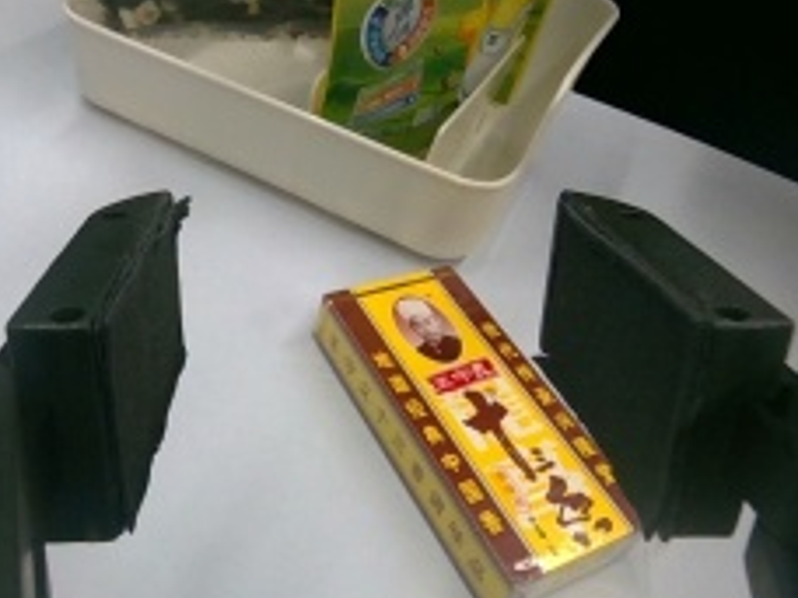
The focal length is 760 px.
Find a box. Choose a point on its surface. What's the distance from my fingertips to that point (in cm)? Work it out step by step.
Where the fingertips would meet: pixel (351, 254), depth ≈ 10.8 cm
Box: pixel (474, 435), depth ≈ 24.7 cm
Ahead = object depth − fingertip depth = 24.7 − 10.8 = 13.9 cm
Right of the fingertips ≈ 4.6 cm
Down from the fingertips ≈ 5.3 cm
Distance = √(ahead² + right² + down²) = √(13.9² + 4.6² + 5.3²) = 15.6 cm
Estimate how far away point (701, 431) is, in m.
0.082
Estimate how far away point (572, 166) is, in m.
0.427
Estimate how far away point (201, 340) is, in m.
0.285
